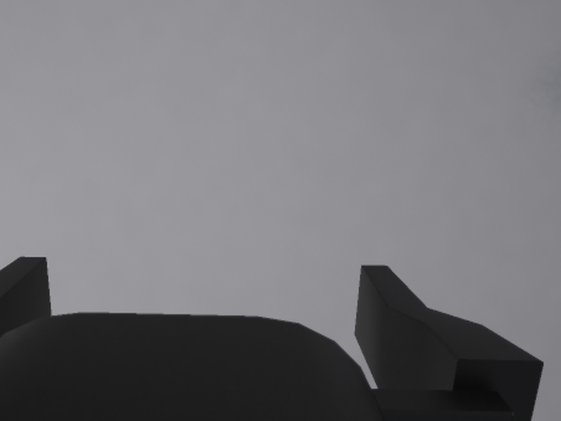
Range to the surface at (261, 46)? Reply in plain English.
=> The surface at (261, 46) sits 9.7in from the camera.
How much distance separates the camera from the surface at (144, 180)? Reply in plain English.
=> Relative to the camera, the surface at (144, 180) sits at a depth of 10.2in.
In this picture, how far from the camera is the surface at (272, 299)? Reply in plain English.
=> From the viewpoint of this photo, the surface at (272, 299) is 11.4in away.
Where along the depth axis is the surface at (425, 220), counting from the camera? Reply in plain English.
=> The estimated depth of the surface at (425, 220) from the camera is 11.1in.
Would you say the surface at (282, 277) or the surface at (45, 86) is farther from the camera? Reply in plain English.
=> Of the surface at (282, 277) and the surface at (45, 86), the one sitting further away is the surface at (282, 277).
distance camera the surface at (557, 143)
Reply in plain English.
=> The picture puts the surface at (557, 143) at a depth of 10.9in.
